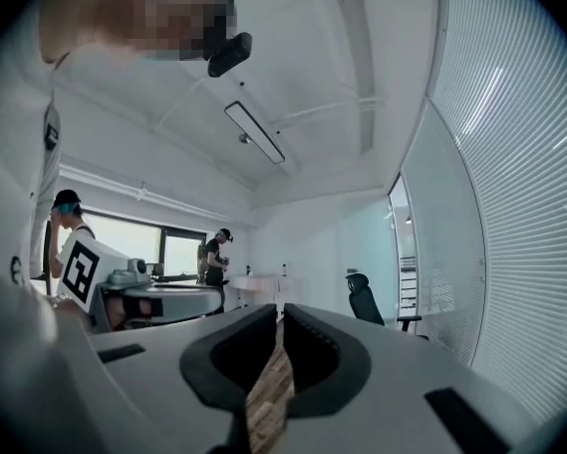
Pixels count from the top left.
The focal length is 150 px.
the spot at column 283, row 189 depth (from camera) ... 3.5 m
the spot at column 239, row 258 or the spot at column 371, row 115 nearer camera ... the spot at column 371, row 115
the spot at column 385, row 235 depth from viewpoint ... 2.4 m
